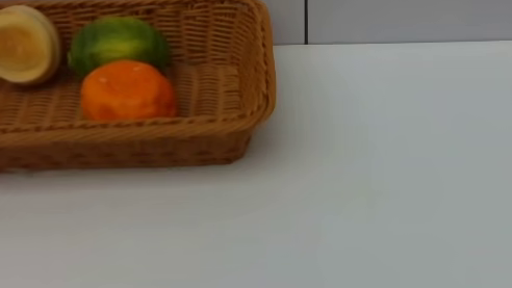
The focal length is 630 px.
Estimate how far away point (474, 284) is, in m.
0.460
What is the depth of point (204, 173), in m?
0.537
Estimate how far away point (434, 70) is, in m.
0.654
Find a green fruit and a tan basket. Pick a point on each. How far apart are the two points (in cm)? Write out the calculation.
Green fruit: pixel (109, 40), depth ≈ 54.2 cm
Tan basket: pixel (219, 34), depth ≈ 61.4 cm
Difference in the image plane ≈ 8.4 cm
Depth difference = 61.4 - 54.2 = 7.2 cm
Straight-line distance = √(difference in the image plane² + depth difference²) = √(8.4² + 7.2²) = 11.1 cm
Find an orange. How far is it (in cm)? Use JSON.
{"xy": [126, 87], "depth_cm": 50.4}
